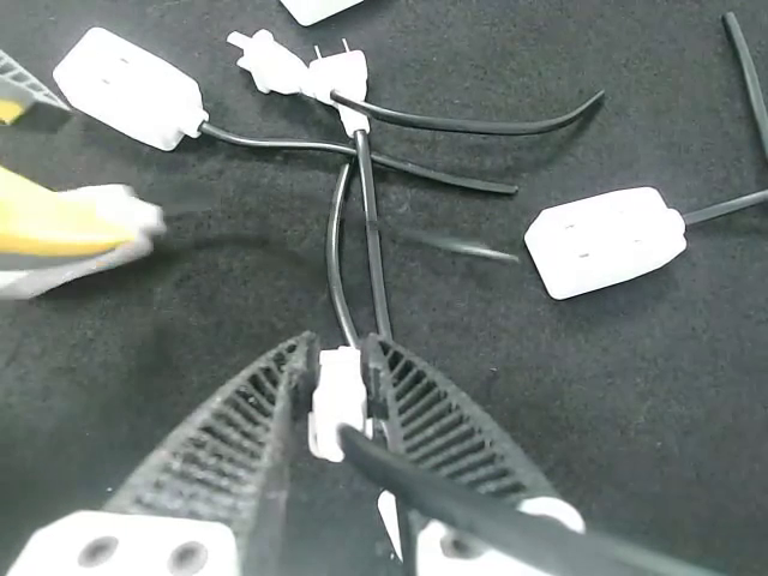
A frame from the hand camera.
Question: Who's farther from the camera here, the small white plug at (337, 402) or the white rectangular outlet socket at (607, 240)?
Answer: The white rectangular outlet socket, I'd say.

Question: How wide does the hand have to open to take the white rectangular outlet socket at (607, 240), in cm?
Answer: roughly 3.2 centimetres

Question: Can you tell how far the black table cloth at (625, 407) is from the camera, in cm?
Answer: Close to 18.7 centimetres.

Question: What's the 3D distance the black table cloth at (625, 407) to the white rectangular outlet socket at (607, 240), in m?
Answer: That's roughly 0.057 metres.

